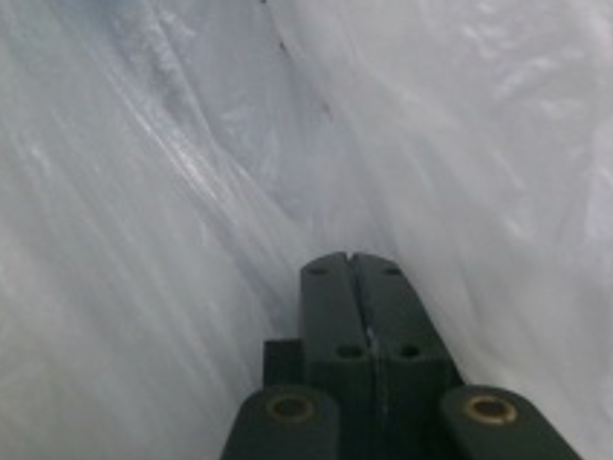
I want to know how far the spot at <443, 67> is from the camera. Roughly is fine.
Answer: 5 in
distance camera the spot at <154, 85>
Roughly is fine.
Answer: 4 in
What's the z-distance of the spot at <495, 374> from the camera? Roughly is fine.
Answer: 4 in
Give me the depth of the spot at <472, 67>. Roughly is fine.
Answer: 5 in
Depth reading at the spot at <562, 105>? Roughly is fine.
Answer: 5 in
